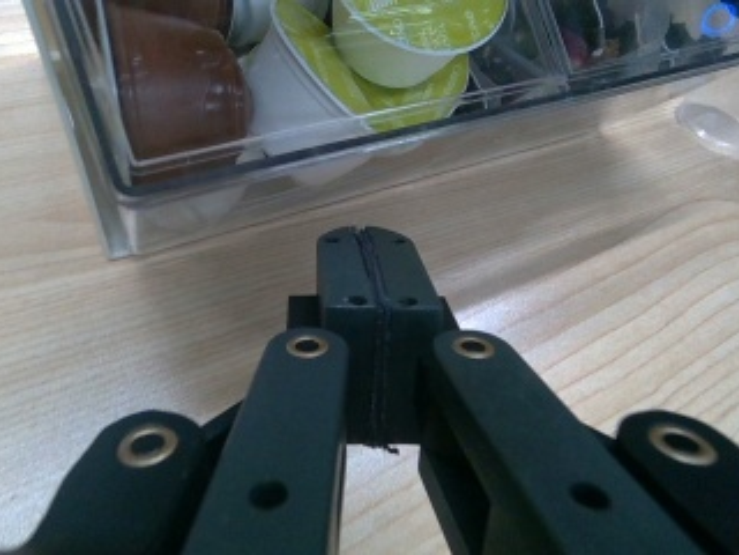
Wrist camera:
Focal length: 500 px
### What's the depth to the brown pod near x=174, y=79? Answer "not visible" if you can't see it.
about 0.109 meters

